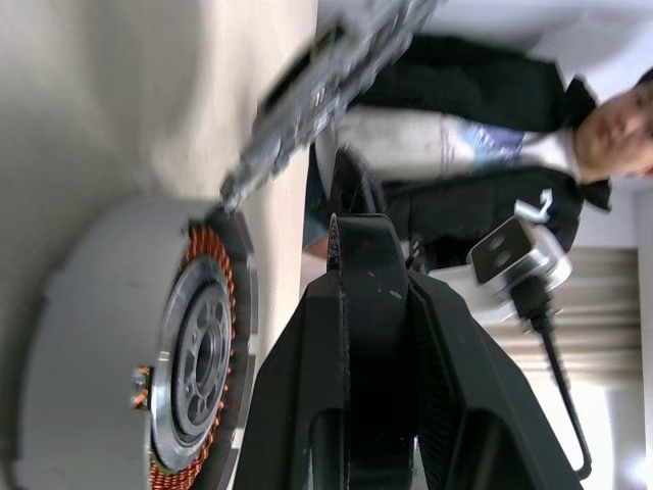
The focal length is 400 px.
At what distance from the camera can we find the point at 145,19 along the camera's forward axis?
128mm

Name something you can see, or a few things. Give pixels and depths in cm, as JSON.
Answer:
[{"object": "housing", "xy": [154, 348], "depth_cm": 8.6}, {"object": "seated person", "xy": [490, 133], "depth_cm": 83.9}]

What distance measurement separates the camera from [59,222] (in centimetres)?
9.2

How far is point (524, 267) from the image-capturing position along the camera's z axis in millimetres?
227

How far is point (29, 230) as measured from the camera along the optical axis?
83 mm

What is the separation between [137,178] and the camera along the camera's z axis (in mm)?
127

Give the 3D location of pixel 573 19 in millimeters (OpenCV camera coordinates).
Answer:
(534, -493, 853)

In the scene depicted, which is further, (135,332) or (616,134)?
(616,134)

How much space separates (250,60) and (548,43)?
92.1cm

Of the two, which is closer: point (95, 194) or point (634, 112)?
point (95, 194)

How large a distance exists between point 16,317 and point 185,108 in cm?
11.0

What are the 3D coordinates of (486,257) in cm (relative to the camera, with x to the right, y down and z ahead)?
(9.8, 0.6, 24.7)

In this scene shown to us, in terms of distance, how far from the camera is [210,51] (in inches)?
7.36

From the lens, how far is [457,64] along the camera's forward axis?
34.50 inches

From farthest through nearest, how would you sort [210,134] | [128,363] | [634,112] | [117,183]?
[634,112], [210,134], [117,183], [128,363]

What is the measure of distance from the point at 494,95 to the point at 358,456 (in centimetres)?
91.7

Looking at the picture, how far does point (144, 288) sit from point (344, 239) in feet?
0.152

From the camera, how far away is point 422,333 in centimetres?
7.0
